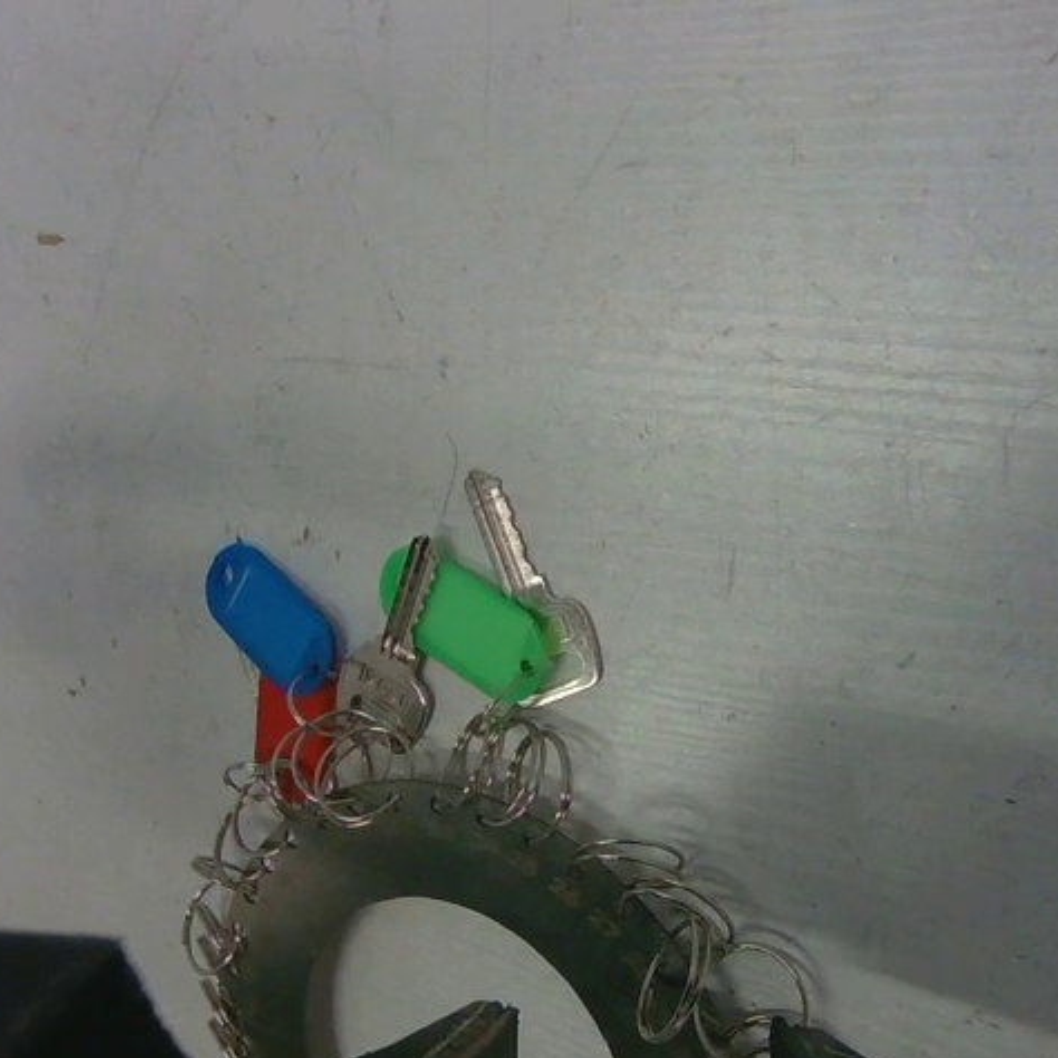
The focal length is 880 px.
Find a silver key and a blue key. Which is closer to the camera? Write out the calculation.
Silver key: at (572, 637), depth ≈ 17.7 cm
Blue key: at (260, 608), depth ≈ 20.0 cm
Comparison: 17.7 < 20.0
Answer: silver key
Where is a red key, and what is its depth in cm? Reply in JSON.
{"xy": [275, 719], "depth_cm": 20.7}
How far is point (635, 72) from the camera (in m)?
0.15
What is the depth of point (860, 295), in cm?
14.2
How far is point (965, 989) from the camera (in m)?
0.16
